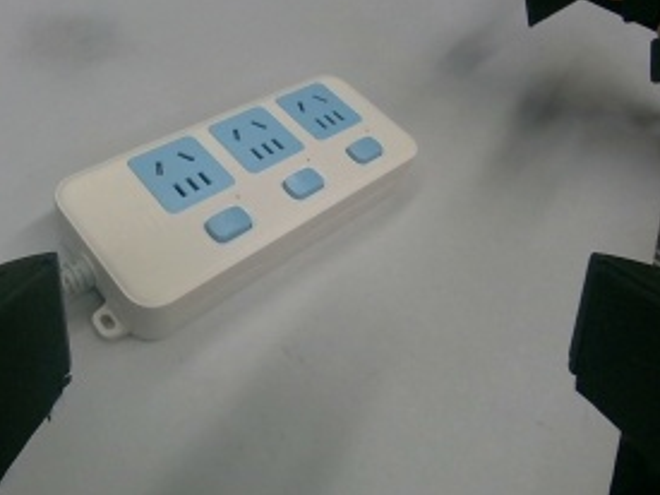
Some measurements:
<question>Rotate the picture 90 degrees clockwise: which edge, top or bottom, is the white power strip @ (198, 207) now closer to?</question>
<answer>Top.</answer>
<question>With col = int(2 * x / width), which index would the white power strip @ (198, 207) get, column 1 or column 0?</question>
<answer>Column 0.</answer>
